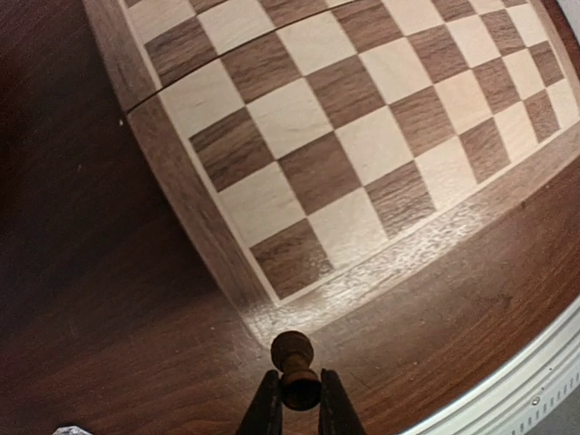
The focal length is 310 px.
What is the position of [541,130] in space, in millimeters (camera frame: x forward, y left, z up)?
(147, -156, 61)

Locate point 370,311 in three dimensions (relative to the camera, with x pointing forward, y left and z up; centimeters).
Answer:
(17.7, -4.4, -5.2)

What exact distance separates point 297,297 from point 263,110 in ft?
0.298

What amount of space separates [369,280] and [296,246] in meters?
0.041

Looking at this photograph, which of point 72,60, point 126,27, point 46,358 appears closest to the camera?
point 126,27

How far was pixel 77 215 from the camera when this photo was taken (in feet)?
0.510

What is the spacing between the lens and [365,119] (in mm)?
138

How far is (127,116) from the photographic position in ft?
0.419

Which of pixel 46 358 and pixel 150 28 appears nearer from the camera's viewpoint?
pixel 150 28

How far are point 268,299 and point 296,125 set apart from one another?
84 millimetres

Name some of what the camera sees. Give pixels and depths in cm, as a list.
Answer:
- round-headed dark brown pawn [293,349]: 10.6 cm

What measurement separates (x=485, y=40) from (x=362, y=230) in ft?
0.459

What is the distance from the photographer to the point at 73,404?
172mm

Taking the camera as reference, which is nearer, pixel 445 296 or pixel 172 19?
pixel 172 19

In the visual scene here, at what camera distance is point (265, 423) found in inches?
2.47

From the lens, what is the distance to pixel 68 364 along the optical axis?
0.548ft

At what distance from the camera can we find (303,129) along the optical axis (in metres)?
0.136

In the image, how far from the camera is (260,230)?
141 mm
